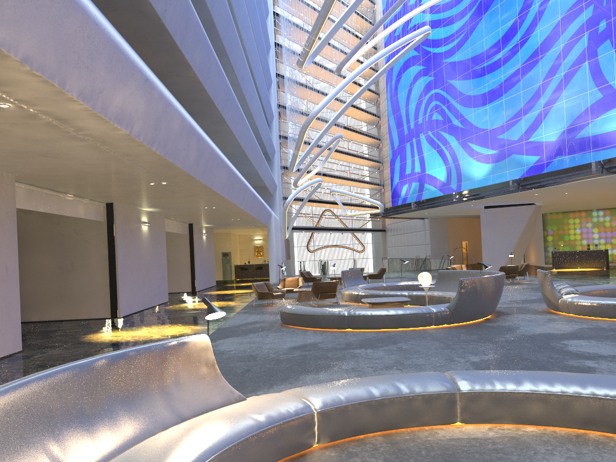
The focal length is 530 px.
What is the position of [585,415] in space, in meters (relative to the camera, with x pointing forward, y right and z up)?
(4.47, 2.32, -1.40)

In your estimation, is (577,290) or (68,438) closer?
(68,438)

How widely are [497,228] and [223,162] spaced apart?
23.6 metres

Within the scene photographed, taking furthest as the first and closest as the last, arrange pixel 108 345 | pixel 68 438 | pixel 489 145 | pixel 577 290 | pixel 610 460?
pixel 489 145 > pixel 577 290 > pixel 108 345 > pixel 610 460 > pixel 68 438

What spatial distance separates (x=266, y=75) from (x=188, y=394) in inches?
1361

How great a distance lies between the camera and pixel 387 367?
24.4 ft

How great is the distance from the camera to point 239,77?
20.9 m

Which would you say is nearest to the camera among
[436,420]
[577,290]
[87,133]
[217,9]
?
[436,420]

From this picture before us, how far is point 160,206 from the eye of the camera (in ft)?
57.9

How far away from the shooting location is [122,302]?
52.7 feet

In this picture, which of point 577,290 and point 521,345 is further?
point 577,290

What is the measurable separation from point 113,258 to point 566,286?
1226 cm

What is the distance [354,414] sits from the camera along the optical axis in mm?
4563

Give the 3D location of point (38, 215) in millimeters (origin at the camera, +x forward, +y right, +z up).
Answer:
(15868, -8030, 999)

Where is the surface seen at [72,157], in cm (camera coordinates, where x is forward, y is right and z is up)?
(904, -399, 155)

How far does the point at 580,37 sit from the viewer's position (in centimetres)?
2331

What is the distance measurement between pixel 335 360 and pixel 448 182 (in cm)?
2776

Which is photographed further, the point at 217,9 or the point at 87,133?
the point at 217,9

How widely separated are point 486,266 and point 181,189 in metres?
7.70

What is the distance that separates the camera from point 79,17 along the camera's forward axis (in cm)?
528

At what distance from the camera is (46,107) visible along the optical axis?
610 centimetres

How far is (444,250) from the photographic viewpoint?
46159 millimetres

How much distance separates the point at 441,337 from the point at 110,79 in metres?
6.86
